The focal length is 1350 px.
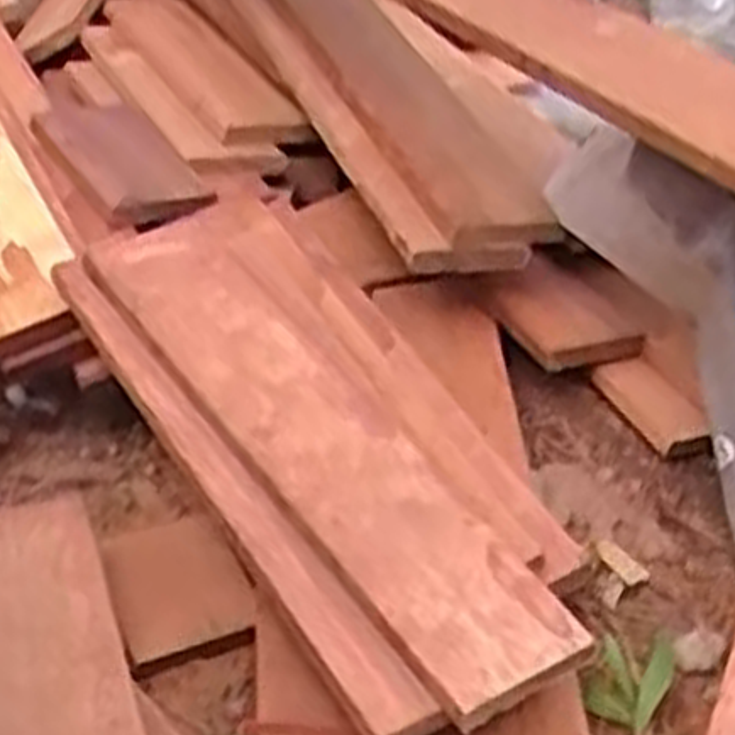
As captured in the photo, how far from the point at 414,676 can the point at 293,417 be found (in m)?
0.14

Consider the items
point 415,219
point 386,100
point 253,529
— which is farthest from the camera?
point 386,100

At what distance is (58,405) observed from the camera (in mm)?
705

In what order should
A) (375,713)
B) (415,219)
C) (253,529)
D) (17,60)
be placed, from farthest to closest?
(17,60), (415,219), (253,529), (375,713)

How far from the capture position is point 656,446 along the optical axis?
0.69 metres

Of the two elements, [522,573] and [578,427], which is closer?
[522,573]

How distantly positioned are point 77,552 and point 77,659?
6.4 cm

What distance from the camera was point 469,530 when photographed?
0.55 m

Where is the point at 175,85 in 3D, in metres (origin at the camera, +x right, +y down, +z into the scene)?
(-0.122, -0.178, 0.877)

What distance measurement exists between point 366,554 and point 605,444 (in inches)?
8.17

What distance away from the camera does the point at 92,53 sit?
92.4cm

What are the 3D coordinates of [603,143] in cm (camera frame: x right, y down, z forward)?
(11.2, -10.6, 65.0)

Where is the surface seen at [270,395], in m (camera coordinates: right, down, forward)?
(-0.043, 0.013, 0.599)

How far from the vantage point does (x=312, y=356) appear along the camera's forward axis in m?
0.63

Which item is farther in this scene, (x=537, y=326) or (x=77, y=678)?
(x=537, y=326)

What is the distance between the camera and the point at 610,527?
65.3cm

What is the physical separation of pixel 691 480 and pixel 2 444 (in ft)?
1.14

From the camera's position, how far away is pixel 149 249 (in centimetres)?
67.3

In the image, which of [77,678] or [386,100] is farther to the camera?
[386,100]

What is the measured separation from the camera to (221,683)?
1.905 ft

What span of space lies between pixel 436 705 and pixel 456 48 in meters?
0.53

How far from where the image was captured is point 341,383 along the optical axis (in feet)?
2.02

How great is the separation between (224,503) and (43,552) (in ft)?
0.27
